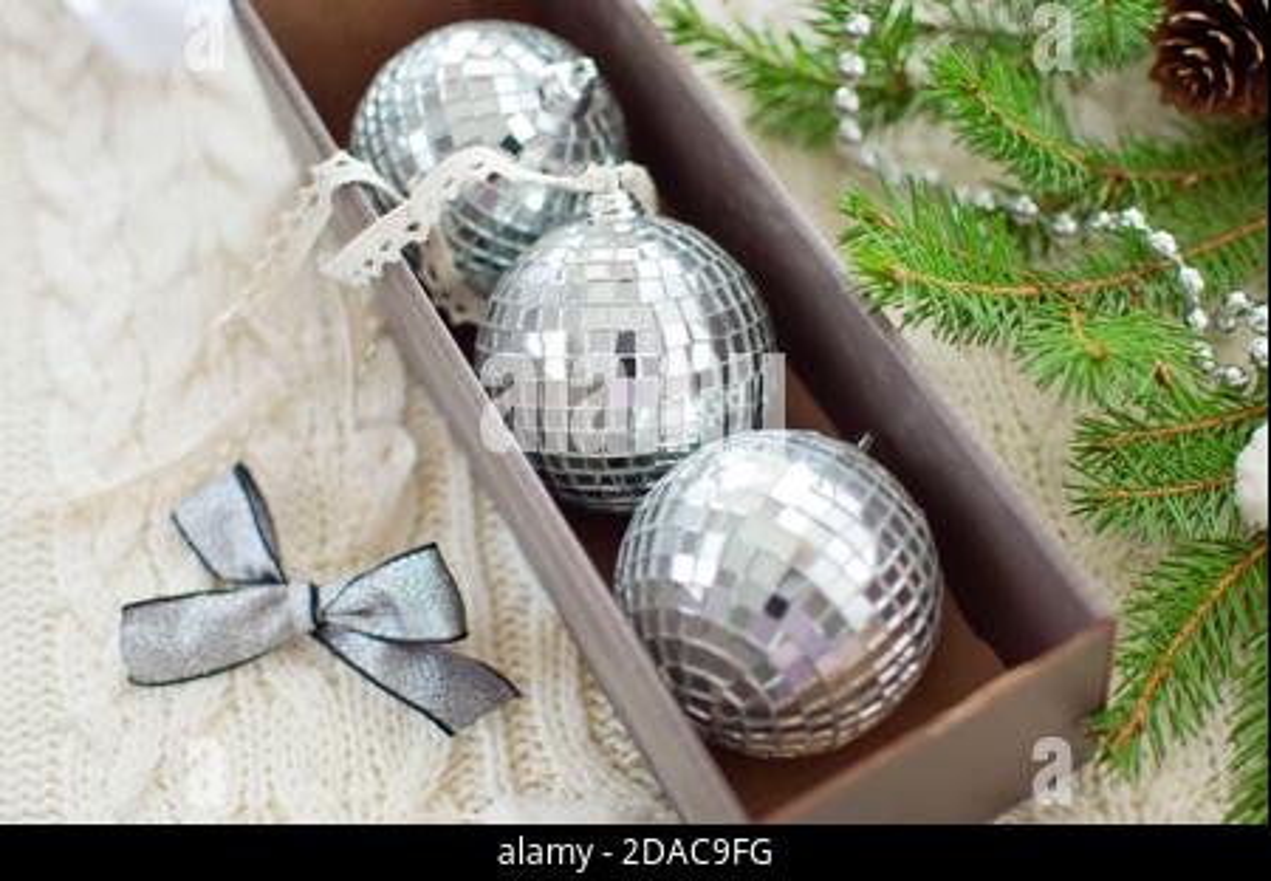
1. How far is the white lace ribbon located at (399,221) from the ribbon bow located at (286,611)?
[a] 3.3 inches [b] 1.9 inches
a
2. At what distance from the camera does the disco ball ornament located at (783,591) appear?
[a] 8.5 inches [b] 18.6 inches [c] 40.9 inches [d] 89.9 inches
b
3. Compared with point (38,55), is the ribbon bow located at (286,611) farther from the camera?
[a] Yes [b] No
b
4. Along the viewing direction, how far away is the white lace ribbon located at (399,221)?
[a] 78.2 inches [b] 21.0 inches [c] 50.5 inches [d] 32.6 inches
b
